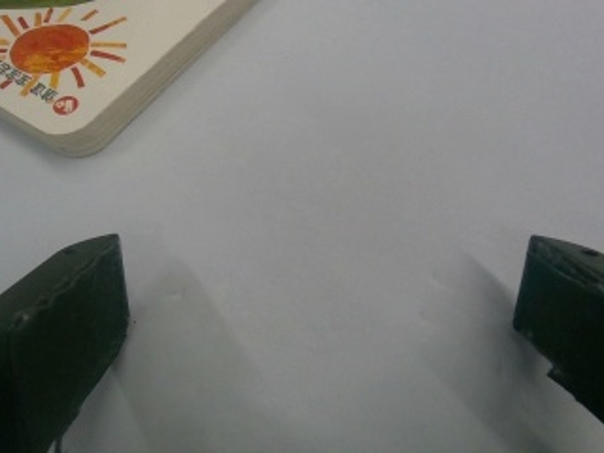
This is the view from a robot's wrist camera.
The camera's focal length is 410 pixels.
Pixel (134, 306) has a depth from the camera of 0.10 metres.
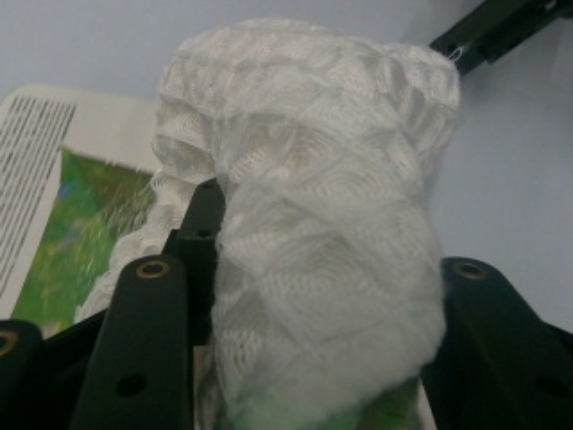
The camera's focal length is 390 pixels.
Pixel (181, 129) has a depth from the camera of 0.10 metres.
